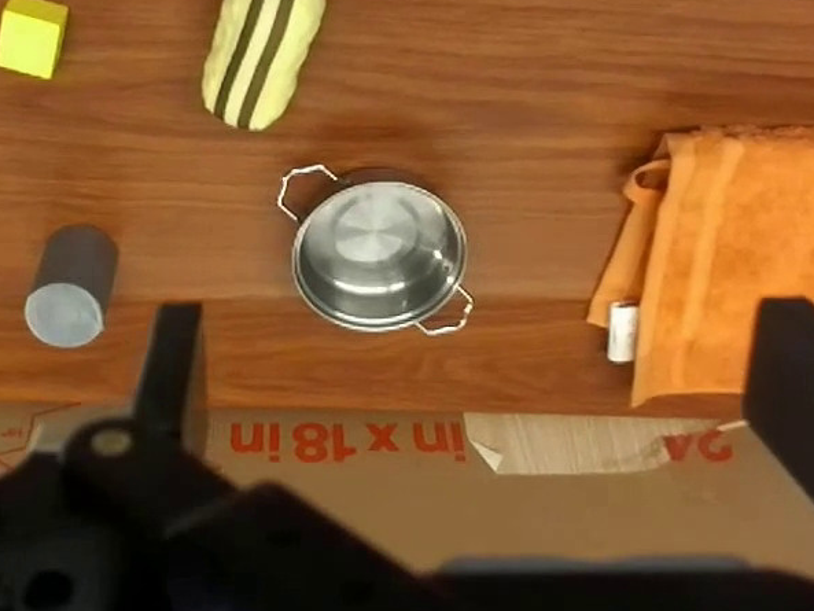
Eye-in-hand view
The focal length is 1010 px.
Was the camera aimed too far left to have the orange cloth at pixel 778,213 centred? Answer in JSON.
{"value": "yes"}
Where should a highlight box go to cover the yellow block at pixel 29,41, right or left? Answer in JSON.
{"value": "left"}
